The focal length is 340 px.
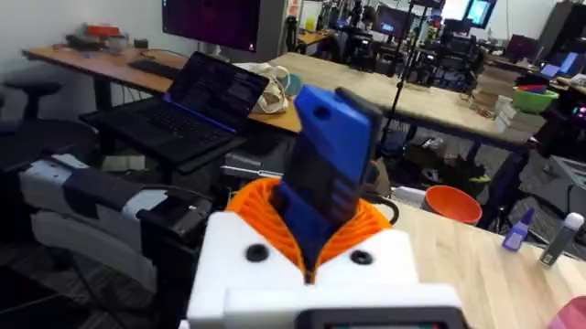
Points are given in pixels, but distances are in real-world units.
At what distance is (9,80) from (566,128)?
168.08 inches

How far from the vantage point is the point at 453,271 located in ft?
2.200

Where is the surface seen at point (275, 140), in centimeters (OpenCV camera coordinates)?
(-8.8, -7.8, 134.5)

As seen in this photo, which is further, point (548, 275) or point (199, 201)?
point (548, 275)

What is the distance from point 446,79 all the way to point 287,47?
7.597 ft

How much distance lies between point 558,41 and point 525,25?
0.509 metres

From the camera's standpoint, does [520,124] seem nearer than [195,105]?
No

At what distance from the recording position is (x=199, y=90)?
39.09 inches

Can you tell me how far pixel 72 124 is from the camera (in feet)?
5.049

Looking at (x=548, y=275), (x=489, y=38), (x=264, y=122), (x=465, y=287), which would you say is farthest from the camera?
(x=489, y=38)

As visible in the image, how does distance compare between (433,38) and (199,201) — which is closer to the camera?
(199,201)

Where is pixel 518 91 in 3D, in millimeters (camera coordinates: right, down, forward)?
(1104, -338, 1664)

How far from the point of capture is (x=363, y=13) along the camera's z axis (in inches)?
157.75

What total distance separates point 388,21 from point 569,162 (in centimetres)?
244.2

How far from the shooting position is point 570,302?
563 mm

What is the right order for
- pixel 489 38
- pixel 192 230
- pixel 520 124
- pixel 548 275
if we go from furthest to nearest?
pixel 489 38, pixel 520 124, pixel 548 275, pixel 192 230

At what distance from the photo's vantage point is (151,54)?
6.038ft

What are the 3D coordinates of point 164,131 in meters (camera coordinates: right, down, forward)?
(-0.344, -0.074, 0.867)

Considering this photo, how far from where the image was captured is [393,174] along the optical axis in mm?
2086

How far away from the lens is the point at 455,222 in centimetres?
79.0

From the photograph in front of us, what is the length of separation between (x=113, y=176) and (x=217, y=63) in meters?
0.699

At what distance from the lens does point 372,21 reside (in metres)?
4.082

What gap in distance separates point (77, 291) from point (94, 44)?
121.1 centimetres
